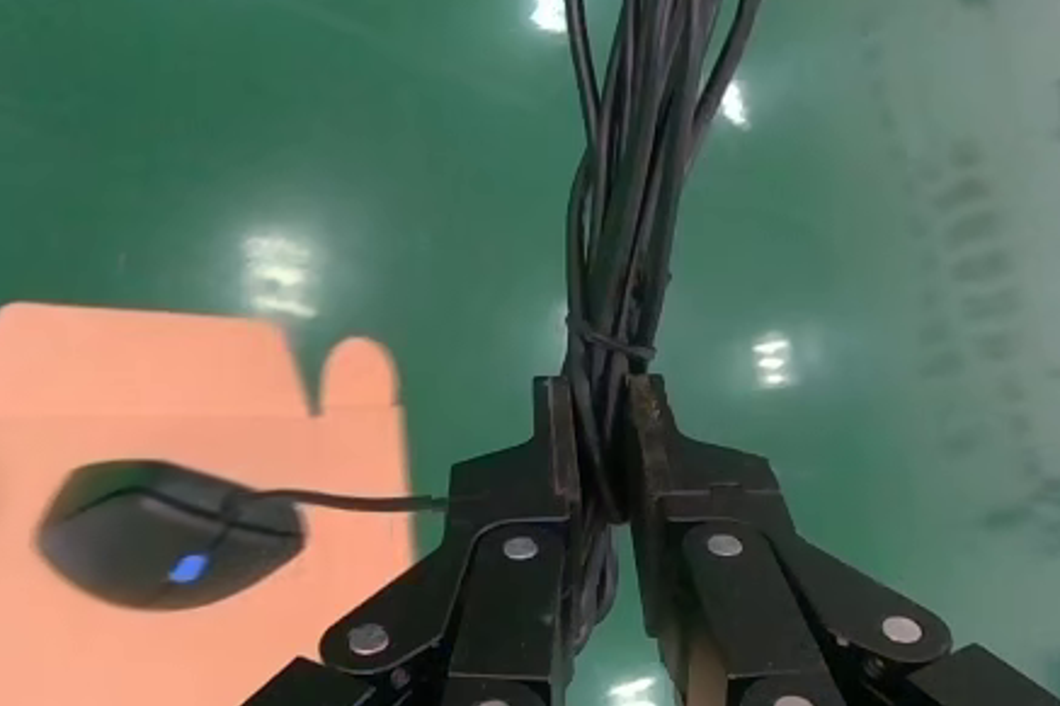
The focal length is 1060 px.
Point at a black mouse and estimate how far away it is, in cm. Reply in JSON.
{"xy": [161, 534], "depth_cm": 43.1}
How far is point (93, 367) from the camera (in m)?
0.458
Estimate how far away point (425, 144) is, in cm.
70.4
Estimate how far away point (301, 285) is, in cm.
59.6
